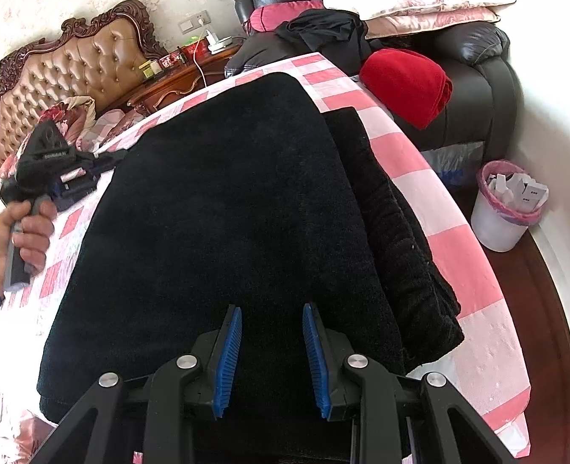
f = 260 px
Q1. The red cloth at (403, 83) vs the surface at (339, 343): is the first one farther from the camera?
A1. yep

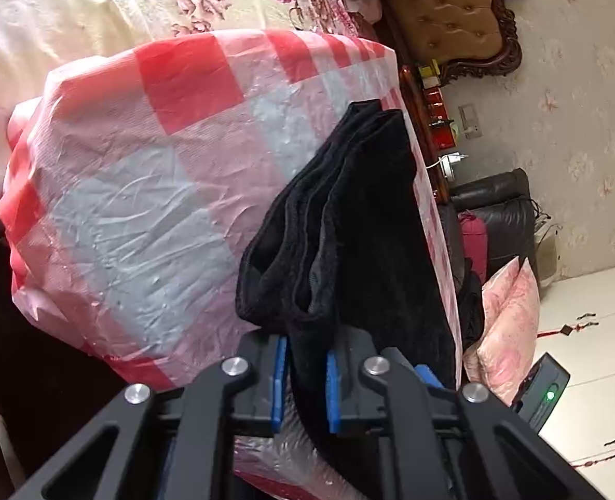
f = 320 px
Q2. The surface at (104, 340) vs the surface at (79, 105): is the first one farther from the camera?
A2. yep

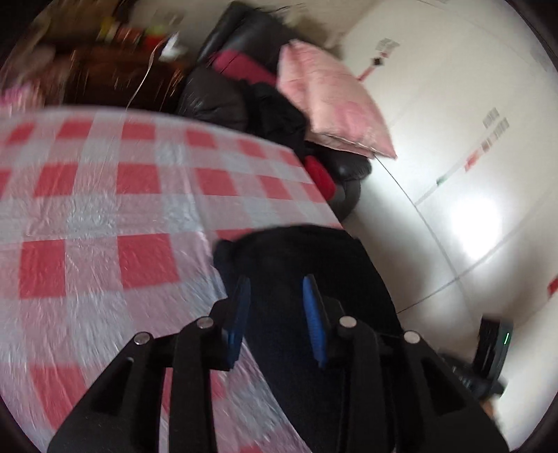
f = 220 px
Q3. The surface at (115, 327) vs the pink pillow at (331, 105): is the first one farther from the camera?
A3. nope

